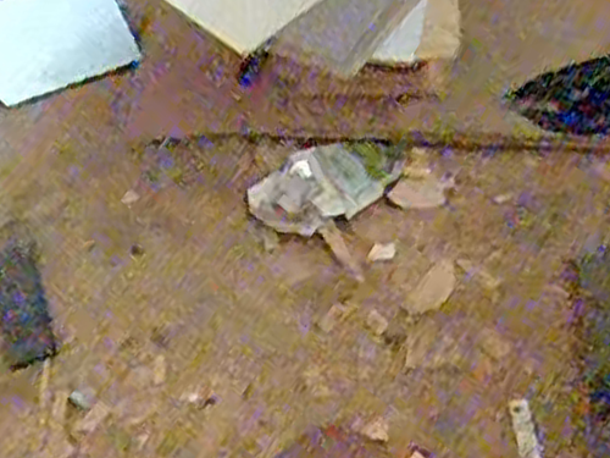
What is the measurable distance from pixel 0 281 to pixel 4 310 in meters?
0.03

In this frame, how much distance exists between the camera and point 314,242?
0.77 m

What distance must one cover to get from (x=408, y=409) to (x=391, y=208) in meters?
0.18

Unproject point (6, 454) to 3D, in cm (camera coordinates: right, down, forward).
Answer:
(-23.6, 17.9, 72.5)

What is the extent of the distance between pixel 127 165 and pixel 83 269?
10.9cm

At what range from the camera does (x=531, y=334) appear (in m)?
0.71

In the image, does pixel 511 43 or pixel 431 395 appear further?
pixel 511 43

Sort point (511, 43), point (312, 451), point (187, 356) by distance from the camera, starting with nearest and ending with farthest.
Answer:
point (312, 451) < point (187, 356) < point (511, 43)

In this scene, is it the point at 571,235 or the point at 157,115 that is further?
the point at 157,115

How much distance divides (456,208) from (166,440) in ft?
1.02

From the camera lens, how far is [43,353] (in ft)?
2.52

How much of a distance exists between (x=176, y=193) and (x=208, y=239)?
5.9cm

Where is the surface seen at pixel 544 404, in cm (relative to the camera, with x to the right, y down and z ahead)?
(18.3, 13.4, 67.6)

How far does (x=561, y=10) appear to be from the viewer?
85.7 centimetres

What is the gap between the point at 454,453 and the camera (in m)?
0.66

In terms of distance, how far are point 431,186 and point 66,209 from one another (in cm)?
33.5

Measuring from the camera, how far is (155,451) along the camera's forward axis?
0.70 meters

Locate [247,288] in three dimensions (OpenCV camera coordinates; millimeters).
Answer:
(-49, 51, 765)

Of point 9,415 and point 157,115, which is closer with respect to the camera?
point 9,415

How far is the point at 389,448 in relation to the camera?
0.67 metres

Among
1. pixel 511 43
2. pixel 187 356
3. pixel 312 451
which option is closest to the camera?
pixel 312 451

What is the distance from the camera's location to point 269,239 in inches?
30.74

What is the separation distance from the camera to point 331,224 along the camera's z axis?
2.533 feet
